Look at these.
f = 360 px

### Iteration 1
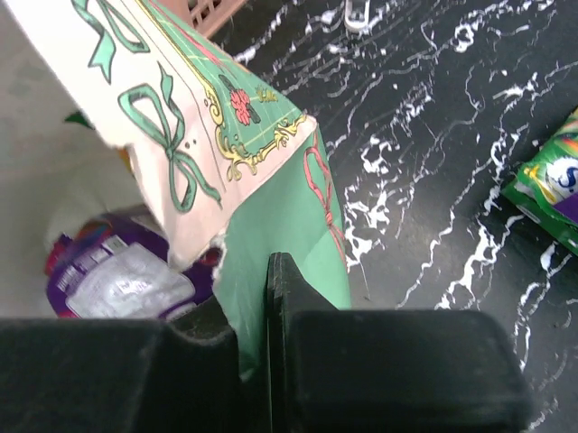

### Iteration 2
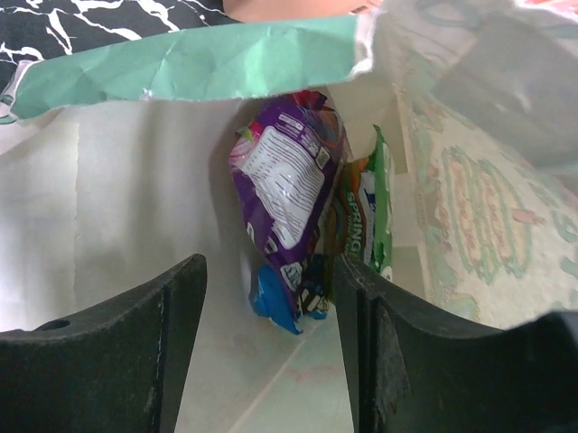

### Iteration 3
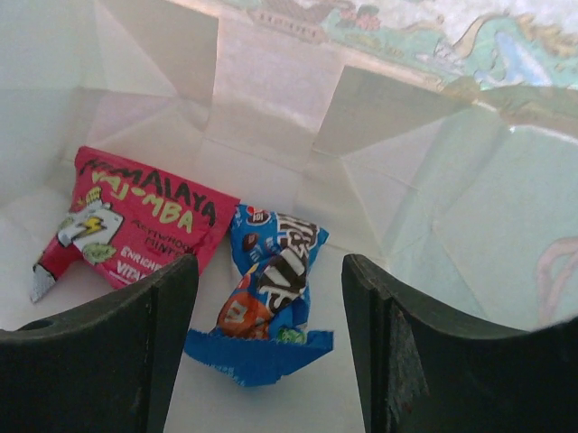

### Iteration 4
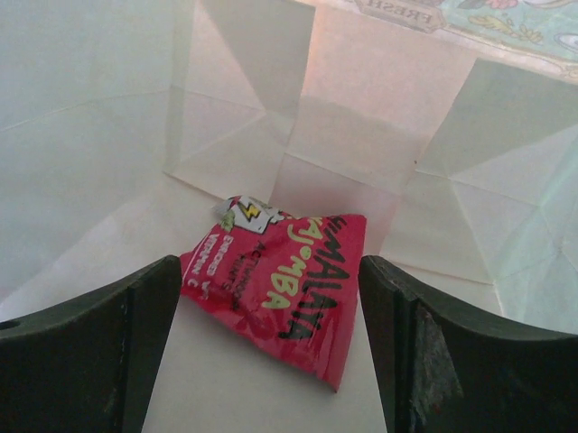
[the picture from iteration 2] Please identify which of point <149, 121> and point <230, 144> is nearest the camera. Point <149, 121> is closer to the camera.
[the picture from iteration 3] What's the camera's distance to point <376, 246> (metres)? I'd estimate 0.245m.
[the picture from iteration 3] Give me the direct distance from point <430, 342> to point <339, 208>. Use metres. They're about 0.192m apart.
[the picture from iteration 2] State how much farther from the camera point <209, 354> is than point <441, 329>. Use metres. My estimate is 0.202m.
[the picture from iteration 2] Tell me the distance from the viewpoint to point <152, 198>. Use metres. Roughly 0.240m.
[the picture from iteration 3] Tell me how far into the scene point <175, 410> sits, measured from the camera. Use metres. Roughly 0.149m.
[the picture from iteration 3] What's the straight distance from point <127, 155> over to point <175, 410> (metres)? About 0.151m apart.
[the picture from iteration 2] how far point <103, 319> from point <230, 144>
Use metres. Approximately 0.221m.
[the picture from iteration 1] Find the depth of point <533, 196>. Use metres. It's 0.302m away.
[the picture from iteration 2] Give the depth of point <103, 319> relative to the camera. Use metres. Roughly 0.076m.
